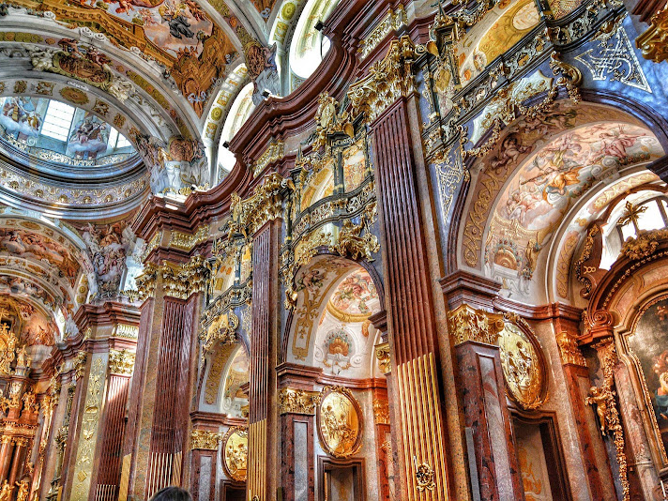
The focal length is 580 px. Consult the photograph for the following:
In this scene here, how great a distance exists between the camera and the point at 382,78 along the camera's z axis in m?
8.36

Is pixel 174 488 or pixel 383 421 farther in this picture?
pixel 383 421

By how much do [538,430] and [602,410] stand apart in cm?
83

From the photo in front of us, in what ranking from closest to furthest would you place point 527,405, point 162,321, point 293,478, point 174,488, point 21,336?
point 174,488 < point 527,405 < point 293,478 < point 162,321 < point 21,336

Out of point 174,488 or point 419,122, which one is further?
point 419,122

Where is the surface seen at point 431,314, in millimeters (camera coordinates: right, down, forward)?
(1082, 716, 6503)

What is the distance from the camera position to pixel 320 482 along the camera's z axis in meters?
9.25

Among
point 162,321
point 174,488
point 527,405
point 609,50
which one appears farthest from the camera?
point 162,321

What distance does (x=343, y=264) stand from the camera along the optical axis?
9.30 meters

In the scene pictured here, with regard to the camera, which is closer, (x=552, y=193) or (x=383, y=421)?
(x=552, y=193)

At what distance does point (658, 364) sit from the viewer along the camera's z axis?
7.06 metres

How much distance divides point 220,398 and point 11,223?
12.5 meters

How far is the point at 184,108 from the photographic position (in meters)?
15.4

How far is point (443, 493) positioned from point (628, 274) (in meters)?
4.01

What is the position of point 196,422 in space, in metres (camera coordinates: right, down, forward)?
(-2.76, 3.45, 11.75)

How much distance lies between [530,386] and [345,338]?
4.02m

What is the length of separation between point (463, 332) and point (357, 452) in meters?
4.80

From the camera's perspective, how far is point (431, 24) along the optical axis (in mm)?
7982

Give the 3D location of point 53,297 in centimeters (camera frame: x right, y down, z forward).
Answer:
(-1166, 197, 2444)

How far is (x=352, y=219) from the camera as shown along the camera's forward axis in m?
8.76

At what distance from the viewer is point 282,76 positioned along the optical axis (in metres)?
12.2

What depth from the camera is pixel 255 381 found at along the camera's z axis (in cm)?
986

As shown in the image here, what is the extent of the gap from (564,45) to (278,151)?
6345mm
